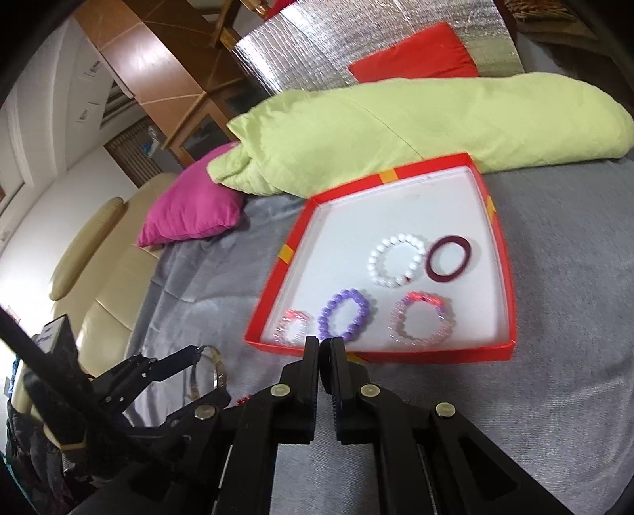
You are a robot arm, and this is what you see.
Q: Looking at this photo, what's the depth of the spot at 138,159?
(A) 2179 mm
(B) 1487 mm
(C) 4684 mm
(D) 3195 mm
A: (D)
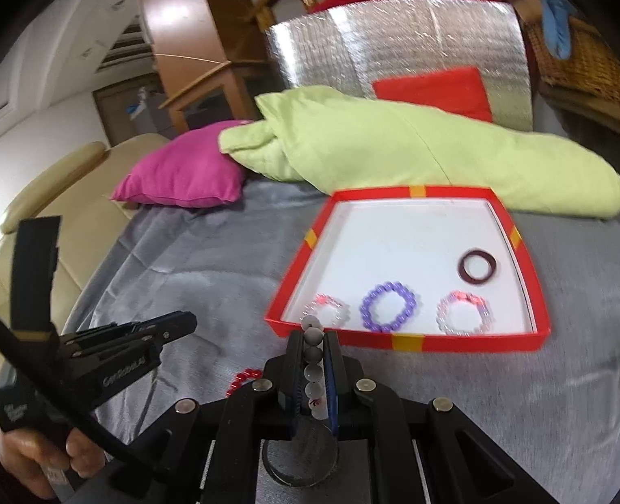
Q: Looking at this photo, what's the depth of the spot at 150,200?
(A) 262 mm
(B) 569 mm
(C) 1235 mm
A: (B)
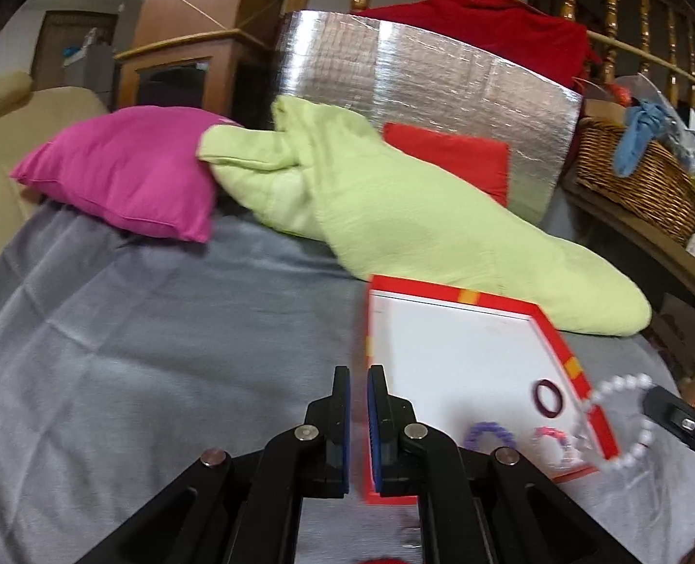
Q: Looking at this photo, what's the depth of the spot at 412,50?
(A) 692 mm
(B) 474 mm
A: (A)
